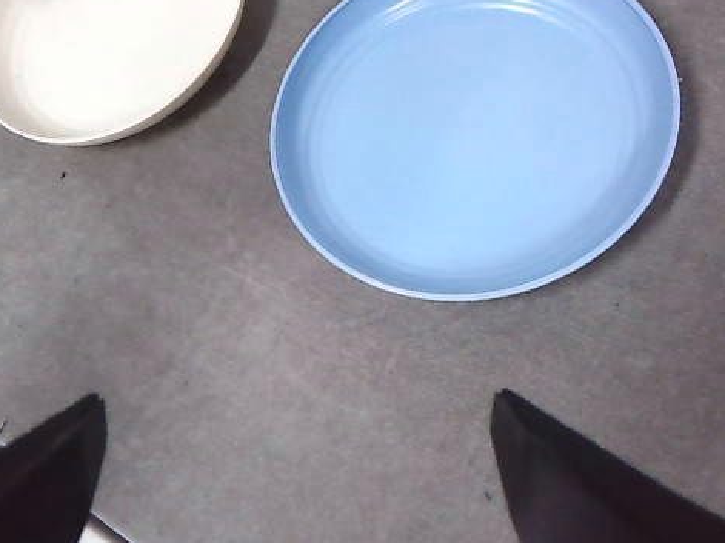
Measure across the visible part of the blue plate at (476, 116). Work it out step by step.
Physical size ≈ 19.7 cm
Edges: (273, 123), (678, 123)
Apparent size = 678 − 273 = 405 px
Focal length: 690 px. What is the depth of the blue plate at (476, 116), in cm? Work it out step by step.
Depth = focal length × physical size / apparent size = 690 × 19.7 / 405 = 33.6 cm
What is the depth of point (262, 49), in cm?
43.2
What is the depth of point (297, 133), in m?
0.387
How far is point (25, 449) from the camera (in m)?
0.099
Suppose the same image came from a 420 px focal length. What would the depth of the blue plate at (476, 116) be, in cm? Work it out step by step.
Depth = focal length × physical size / apparent size = 420 × 19.7 / 405 = 20.4 cm
